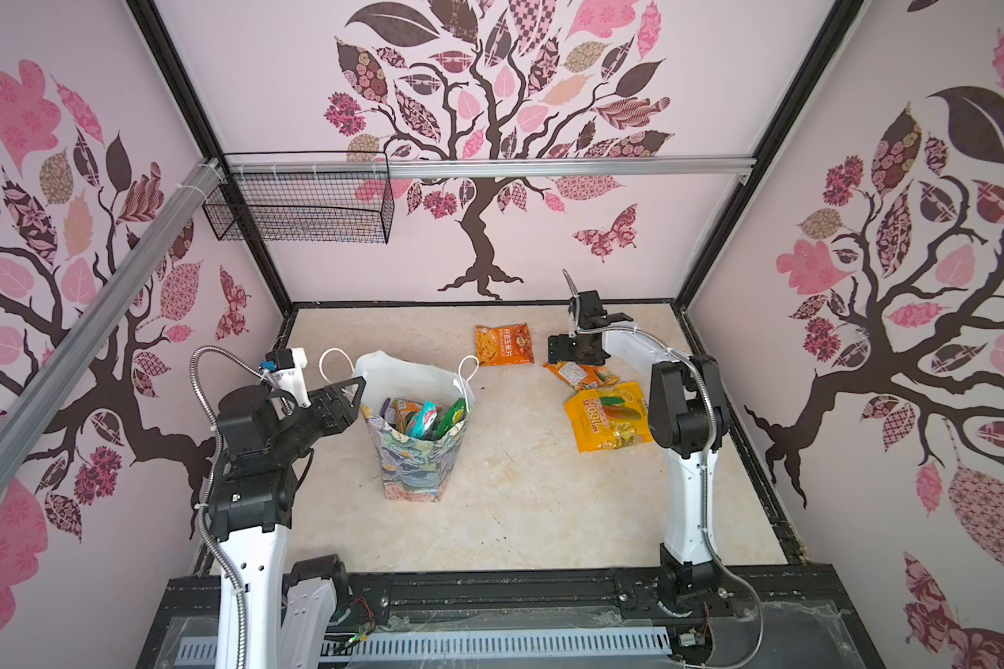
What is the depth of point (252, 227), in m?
1.03
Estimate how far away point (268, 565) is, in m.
0.44
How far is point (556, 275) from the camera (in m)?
1.24
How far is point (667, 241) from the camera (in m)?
1.15
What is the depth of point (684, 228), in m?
1.13
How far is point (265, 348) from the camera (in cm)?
117.0
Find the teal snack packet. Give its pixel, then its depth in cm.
(425, 424), 73.9 cm
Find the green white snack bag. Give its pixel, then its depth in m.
(457, 412), 0.772 m
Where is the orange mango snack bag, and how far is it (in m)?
(405, 409), 0.905 m
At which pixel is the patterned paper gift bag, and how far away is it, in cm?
(417, 417), 73.8 cm
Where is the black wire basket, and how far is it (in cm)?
(280, 209), 122.7 cm
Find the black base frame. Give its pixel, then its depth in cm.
(787, 618), 74.0 cm
